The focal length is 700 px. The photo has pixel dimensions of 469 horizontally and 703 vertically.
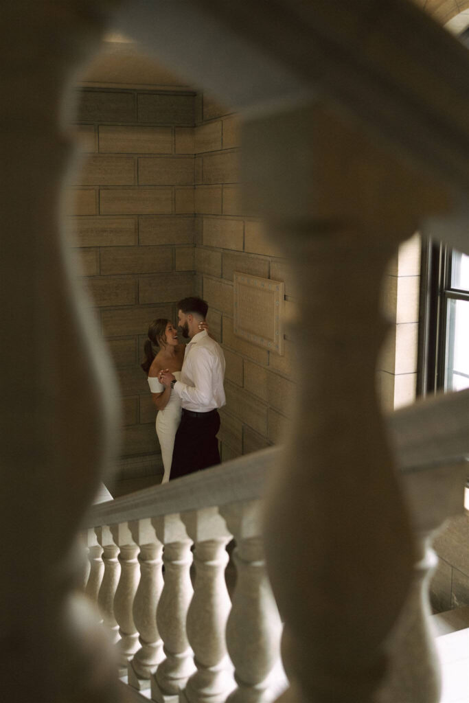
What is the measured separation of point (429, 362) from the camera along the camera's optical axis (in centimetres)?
455

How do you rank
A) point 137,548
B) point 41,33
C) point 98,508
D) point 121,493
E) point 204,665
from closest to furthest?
point 41,33 → point 204,665 → point 98,508 → point 137,548 → point 121,493

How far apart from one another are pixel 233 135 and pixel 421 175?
20.7 feet

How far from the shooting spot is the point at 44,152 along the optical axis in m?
0.42

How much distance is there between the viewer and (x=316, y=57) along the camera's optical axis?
0.47 meters

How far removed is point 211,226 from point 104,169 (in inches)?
51.7

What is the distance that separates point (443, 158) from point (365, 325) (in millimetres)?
141

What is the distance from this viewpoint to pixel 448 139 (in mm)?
530

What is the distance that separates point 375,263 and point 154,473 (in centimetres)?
765

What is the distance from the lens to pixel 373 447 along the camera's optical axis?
564 millimetres

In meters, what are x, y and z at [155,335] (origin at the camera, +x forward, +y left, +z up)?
(6.32, 0.71, 0.15)

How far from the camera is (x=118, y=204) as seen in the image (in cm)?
755

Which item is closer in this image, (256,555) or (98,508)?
(256,555)

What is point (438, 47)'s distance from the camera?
50 cm

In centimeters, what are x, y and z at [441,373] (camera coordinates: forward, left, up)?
(450, -133, -14)

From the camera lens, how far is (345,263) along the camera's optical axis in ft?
1.74

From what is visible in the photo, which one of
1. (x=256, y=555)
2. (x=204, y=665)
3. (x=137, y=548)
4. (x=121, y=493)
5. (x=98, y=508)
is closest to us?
(x=256, y=555)

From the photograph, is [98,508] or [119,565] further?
[119,565]

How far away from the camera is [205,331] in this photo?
18.6 feet

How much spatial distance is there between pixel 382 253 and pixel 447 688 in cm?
171

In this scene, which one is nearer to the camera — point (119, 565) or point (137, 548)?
point (137, 548)

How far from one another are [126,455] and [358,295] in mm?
7491

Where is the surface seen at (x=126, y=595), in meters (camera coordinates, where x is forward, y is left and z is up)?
(2.26, 0.35, -0.79)
